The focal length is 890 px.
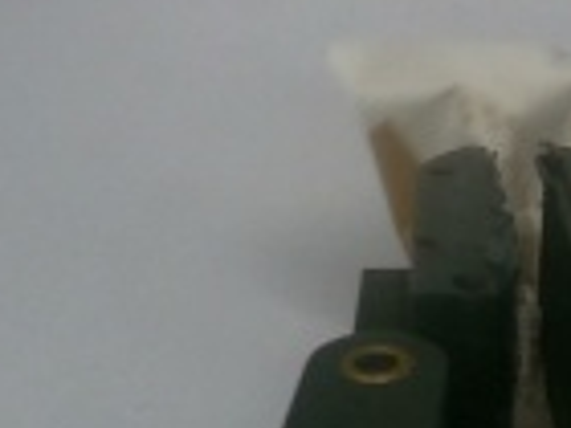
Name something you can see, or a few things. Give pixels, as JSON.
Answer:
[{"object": "small white packet", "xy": [471, 108]}]

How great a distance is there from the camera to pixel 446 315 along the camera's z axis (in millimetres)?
78

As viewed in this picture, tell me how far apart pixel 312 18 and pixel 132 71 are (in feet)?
0.113

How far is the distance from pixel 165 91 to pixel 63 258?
0.117ft

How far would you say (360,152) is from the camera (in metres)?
0.147

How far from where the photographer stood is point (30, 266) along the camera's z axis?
0.472 feet

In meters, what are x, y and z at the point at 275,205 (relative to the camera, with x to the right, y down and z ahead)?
(-0.001, -0.001, 0.145)

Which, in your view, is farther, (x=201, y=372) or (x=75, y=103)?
(x=75, y=103)

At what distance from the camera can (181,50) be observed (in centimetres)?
16.7

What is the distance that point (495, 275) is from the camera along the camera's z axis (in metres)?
0.080

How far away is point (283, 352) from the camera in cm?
13.1

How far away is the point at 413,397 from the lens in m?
0.066

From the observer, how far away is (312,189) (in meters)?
0.146

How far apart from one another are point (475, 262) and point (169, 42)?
0.335 feet

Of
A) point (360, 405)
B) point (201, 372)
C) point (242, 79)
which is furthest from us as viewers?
point (242, 79)

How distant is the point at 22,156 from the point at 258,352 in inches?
2.19

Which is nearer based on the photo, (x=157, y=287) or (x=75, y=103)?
(x=157, y=287)

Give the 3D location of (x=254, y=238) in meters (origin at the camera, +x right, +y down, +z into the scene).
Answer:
(-0.004, 0.004, 0.142)
